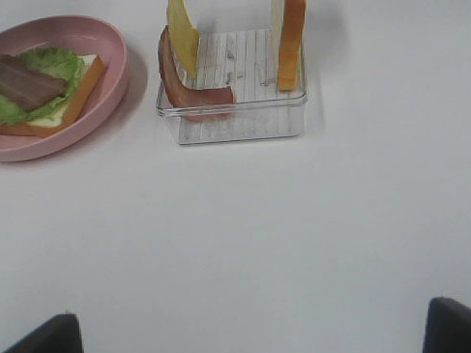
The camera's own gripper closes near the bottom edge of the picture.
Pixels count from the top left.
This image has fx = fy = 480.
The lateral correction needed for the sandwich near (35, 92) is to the left.
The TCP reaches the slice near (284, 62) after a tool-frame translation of 45 mm to the right, 44 mm up and 374 mm forward.
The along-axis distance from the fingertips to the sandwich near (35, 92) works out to 396 mm.
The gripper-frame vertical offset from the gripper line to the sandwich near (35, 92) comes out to 14 mm up.
